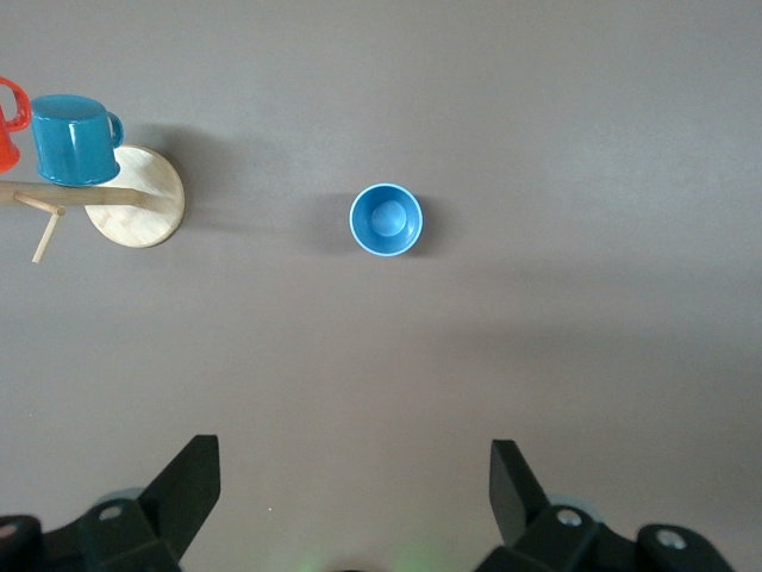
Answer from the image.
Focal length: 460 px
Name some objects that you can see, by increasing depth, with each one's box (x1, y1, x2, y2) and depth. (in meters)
- blue cup: [32, 94, 124, 187]; 0.445 m
- wooden mug tree: [0, 145, 185, 263]; 0.597 m
- blue cup: [349, 184, 423, 256]; 0.598 m

